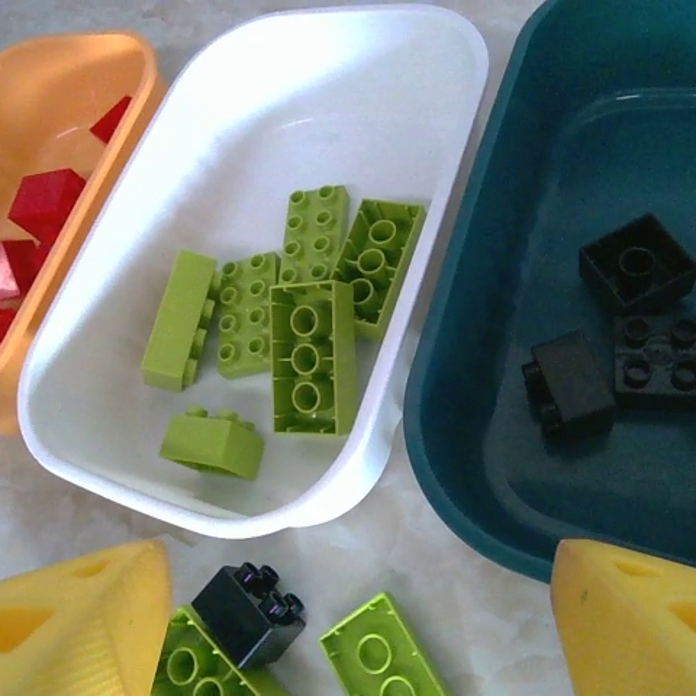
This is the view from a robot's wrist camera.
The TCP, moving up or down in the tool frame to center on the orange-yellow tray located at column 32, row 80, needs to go 7.3 cm up.
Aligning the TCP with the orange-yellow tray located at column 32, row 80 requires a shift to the left.
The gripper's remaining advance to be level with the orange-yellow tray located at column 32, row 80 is 34.7 cm.
